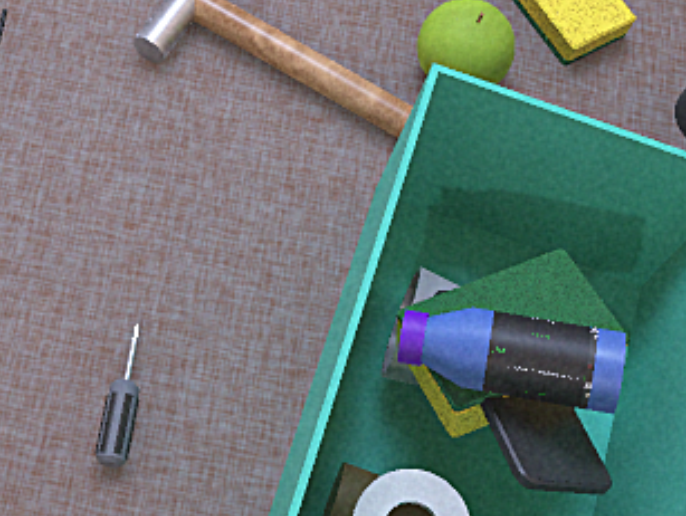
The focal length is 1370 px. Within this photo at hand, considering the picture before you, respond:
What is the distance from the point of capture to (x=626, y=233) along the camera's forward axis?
3.022ft

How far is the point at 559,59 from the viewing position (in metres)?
1.043

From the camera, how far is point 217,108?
0.977 m

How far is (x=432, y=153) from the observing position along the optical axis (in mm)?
903

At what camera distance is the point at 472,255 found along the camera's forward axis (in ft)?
3.161

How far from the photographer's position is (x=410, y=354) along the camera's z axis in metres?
0.775

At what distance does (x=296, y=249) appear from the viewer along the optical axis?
944 millimetres

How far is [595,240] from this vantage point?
940mm

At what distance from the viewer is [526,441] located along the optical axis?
30.75 inches
